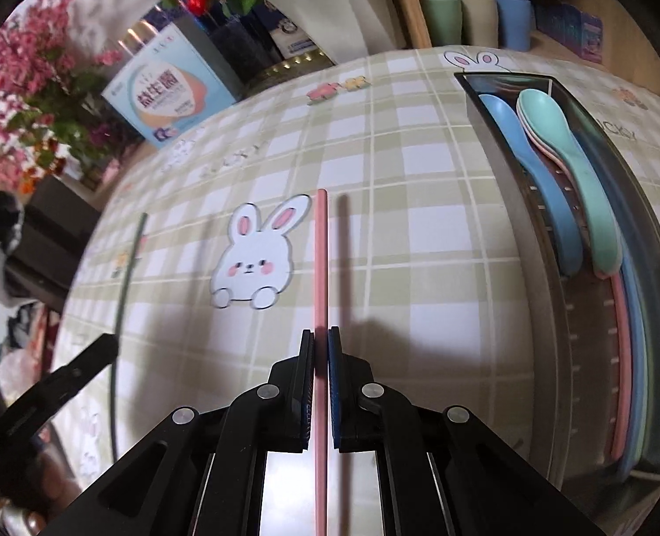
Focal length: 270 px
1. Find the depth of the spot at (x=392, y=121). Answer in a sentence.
The spot at (x=392, y=121) sits about 8.1 inches away.
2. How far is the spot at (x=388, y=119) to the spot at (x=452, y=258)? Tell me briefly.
Approximately 5.7 inches.
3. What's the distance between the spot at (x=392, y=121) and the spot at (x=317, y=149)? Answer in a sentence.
The distance is about 2.7 inches.
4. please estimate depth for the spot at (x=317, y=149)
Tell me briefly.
Somewhere near 8.7 inches.
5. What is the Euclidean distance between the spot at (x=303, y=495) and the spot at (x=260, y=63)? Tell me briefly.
About 27.8 inches.
